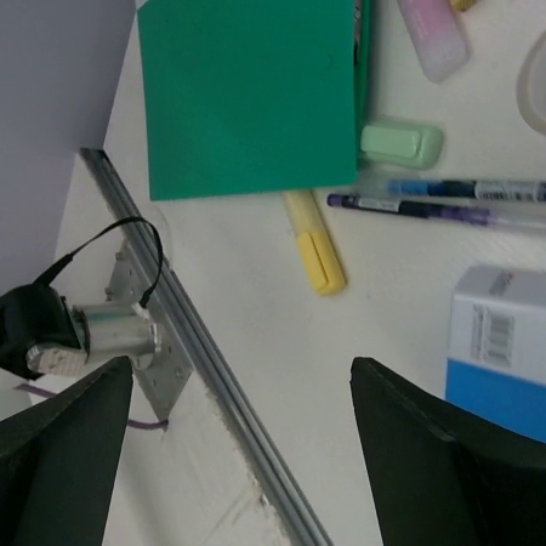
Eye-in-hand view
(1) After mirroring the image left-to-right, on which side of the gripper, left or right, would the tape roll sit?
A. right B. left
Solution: B.
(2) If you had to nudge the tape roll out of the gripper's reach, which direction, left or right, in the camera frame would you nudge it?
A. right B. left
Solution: A.
